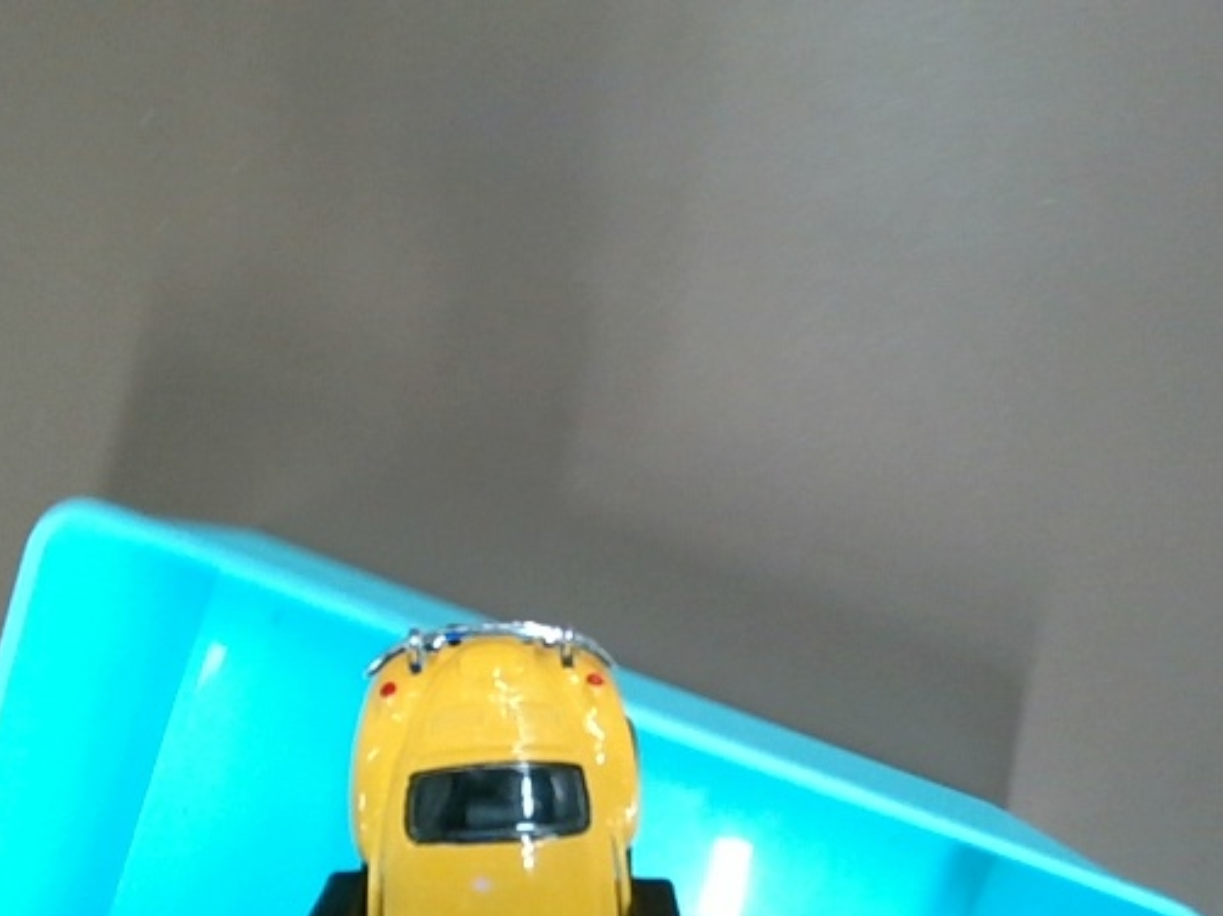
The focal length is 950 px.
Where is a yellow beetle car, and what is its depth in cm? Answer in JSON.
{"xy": [495, 768], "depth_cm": 14.0}
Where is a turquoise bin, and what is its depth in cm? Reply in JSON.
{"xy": [149, 834], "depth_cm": 35.0}
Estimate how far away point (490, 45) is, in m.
0.316
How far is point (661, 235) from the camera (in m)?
0.320
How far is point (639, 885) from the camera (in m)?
0.149
